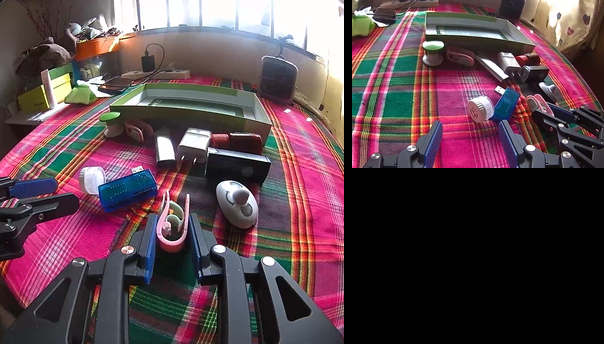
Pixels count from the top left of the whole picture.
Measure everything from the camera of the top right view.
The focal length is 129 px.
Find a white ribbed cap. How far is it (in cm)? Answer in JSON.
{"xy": [481, 109], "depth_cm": 12.7}
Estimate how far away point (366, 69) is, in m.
0.159
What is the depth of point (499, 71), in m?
0.200
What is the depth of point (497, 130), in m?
0.142
